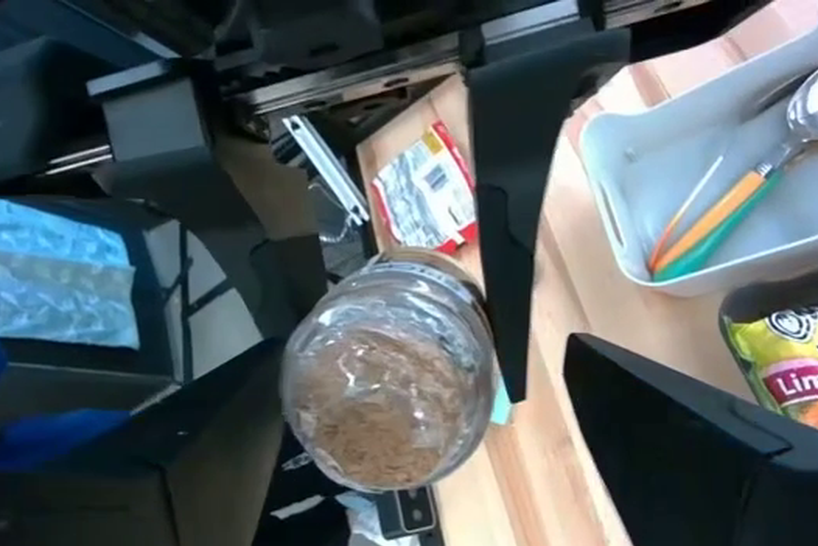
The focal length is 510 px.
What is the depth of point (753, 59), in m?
0.332
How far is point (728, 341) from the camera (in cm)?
28.3
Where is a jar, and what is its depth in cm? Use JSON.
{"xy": [388, 358], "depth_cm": 8.6}
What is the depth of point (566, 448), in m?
0.398
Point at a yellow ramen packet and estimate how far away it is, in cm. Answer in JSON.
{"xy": [817, 349], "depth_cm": 25.9}
